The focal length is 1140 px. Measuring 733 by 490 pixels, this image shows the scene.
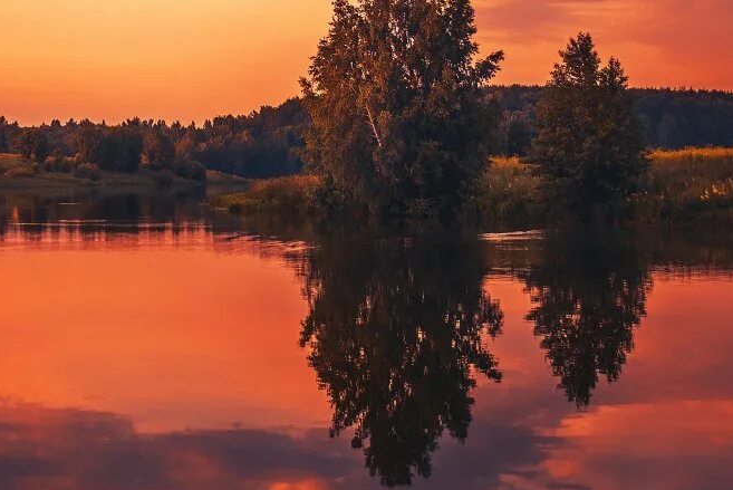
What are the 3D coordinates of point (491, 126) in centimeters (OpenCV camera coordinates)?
(808, -773, 7525)

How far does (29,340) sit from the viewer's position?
2406 centimetres

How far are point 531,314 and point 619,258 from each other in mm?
17138

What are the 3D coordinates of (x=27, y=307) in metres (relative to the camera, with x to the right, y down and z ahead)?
(-8.89, 1.66, 29.53)

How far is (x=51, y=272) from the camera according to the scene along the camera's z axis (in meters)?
39.3

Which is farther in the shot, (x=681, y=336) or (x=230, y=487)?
(x=681, y=336)

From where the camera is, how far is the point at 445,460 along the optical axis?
48.9ft

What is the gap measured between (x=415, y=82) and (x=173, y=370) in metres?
57.3

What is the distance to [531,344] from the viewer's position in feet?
79.5

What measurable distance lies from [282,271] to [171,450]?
83.8 ft

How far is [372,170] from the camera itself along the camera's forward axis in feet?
247

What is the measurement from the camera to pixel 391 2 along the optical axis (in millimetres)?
75618

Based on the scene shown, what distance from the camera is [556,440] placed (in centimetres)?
1611

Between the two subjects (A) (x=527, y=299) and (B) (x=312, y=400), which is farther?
(A) (x=527, y=299)

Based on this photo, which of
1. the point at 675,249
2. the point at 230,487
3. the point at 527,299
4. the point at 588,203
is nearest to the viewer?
the point at 230,487

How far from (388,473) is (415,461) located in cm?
74

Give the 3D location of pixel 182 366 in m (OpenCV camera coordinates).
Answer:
(-3.44, 2.27, 21.38)

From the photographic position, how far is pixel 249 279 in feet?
124

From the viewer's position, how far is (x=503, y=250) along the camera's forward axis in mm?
49378

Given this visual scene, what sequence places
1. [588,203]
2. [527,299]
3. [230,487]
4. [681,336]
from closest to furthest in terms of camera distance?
1. [230,487]
2. [681,336]
3. [527,299]
4. [588,203]

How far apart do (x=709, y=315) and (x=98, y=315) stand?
48.9ft

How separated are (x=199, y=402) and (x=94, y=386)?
220cm

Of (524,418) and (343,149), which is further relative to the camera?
(343,149)
